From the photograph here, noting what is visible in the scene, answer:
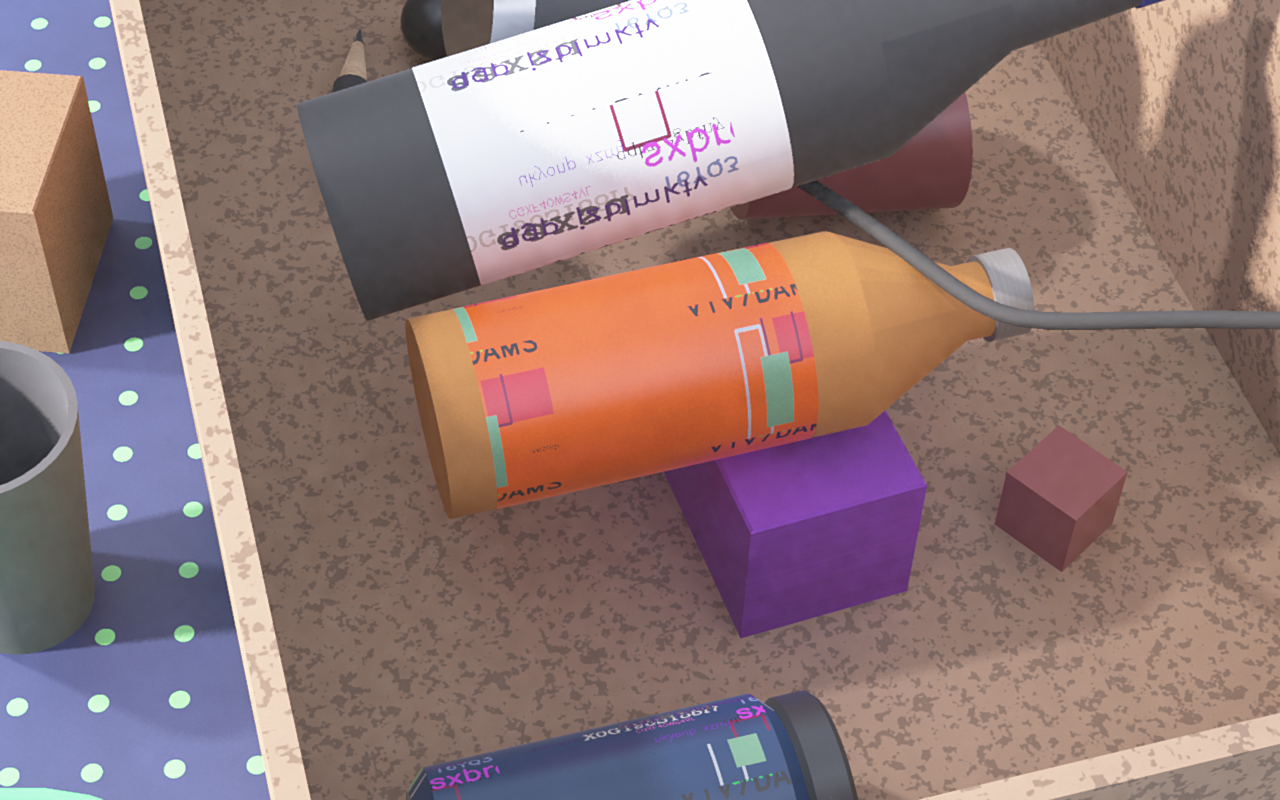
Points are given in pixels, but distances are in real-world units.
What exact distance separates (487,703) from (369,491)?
0.103m

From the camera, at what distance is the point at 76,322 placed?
895mm

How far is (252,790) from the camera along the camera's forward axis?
0.766 metres

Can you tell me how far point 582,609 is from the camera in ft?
2.669

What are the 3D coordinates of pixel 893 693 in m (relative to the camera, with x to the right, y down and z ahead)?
(0.088, 0.102, 0.794)

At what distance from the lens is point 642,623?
810 mm

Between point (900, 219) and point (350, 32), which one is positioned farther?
point (350, 32)

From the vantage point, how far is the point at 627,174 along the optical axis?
74.2 centimetres

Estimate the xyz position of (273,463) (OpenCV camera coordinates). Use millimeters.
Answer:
(-136, 24, 853)

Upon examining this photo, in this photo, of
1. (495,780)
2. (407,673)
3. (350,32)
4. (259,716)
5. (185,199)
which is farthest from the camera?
(350,32)

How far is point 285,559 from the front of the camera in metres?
0.825

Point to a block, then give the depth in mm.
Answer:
(1060, 498), 812 mm

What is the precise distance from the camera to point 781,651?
804mm

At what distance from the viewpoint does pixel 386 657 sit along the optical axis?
0.798 metres

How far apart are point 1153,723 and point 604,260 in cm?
28.8

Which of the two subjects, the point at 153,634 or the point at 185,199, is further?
the point at 185,199

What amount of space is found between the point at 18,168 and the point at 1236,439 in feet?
1.533

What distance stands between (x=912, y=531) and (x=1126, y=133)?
0.793 feet
